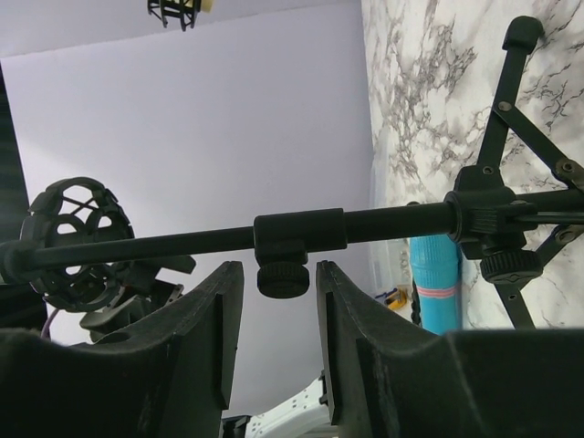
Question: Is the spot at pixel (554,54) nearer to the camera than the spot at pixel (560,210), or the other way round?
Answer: the spot at pixel (560,210)

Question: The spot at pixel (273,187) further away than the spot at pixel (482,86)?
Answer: yes

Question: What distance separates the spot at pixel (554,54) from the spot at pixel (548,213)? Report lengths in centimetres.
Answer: 10.2 cm

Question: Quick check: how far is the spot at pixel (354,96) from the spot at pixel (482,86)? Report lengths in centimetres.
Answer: 61.6 cm

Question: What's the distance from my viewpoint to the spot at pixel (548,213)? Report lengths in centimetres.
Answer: 13.7 cm

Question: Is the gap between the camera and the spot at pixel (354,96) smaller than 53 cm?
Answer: no

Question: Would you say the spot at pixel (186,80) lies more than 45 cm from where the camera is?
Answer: yes

